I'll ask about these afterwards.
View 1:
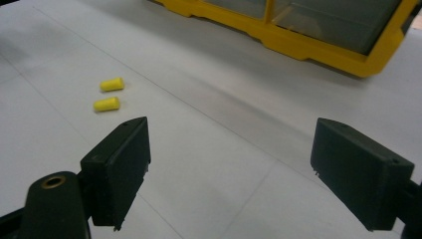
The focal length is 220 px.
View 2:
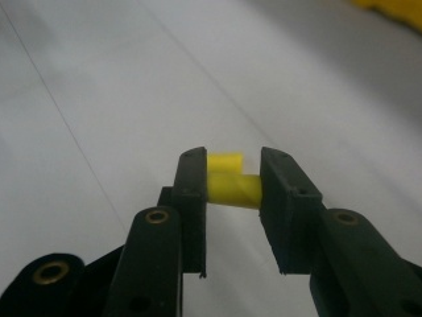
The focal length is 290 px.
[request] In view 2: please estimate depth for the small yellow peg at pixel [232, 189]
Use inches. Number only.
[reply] 3.9
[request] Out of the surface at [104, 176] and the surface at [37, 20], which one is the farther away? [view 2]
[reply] surface at [37, 20]
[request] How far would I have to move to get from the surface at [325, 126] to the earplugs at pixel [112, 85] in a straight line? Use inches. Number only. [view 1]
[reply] 8.5
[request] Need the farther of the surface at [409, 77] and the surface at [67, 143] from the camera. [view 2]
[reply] surface at [409, 77]
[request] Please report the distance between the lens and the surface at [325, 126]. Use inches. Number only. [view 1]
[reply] 3.5
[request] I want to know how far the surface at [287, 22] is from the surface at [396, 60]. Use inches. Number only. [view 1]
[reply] 5.5
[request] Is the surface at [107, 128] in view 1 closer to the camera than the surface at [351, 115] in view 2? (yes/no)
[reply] no
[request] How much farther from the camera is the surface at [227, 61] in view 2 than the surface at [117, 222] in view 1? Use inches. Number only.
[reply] 5.1
